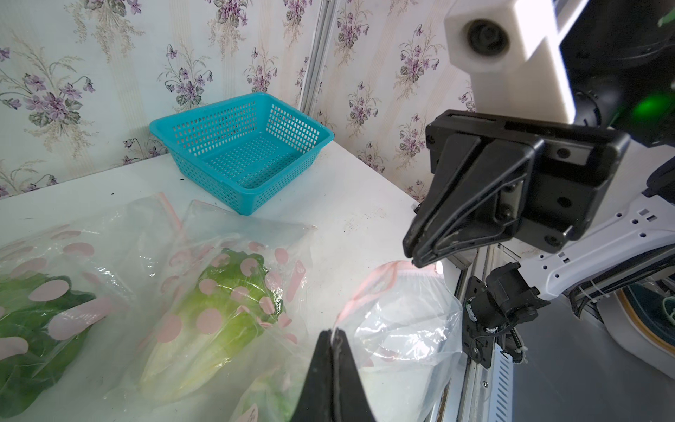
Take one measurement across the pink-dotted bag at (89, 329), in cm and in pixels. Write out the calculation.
Physical span ~ 26.8 cm
Endpoints: (89, 217), (89, 399)
Apparent span = 399 - 217 = 182 px
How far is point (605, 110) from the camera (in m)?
0.161
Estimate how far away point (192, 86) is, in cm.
56.8
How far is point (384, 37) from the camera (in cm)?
70.4
